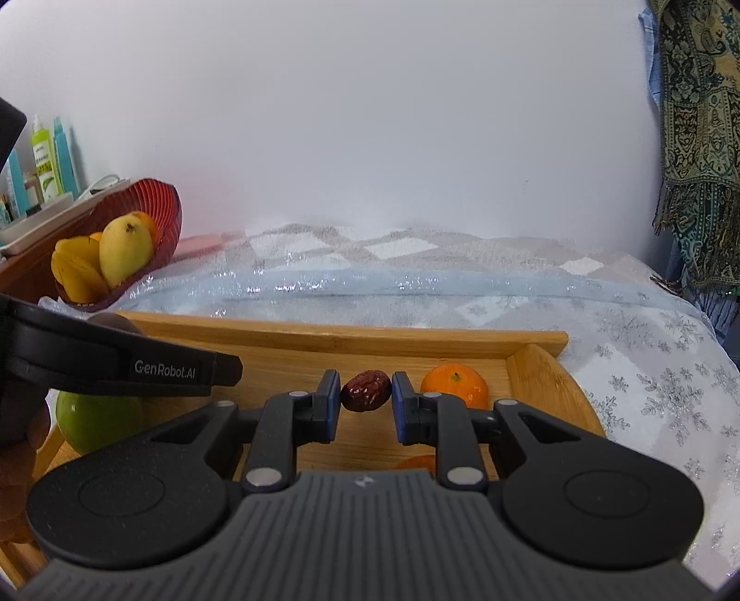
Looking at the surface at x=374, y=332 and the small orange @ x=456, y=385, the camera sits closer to the small orange @ x=456, y=385.
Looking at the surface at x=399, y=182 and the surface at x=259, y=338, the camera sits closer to the surface at x=259, y=338.
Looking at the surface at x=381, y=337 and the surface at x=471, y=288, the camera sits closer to the surface at x=381, y=337.
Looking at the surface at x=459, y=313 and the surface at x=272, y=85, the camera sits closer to the surface at x=459, y=313.
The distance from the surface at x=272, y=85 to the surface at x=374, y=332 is 16.9 in.
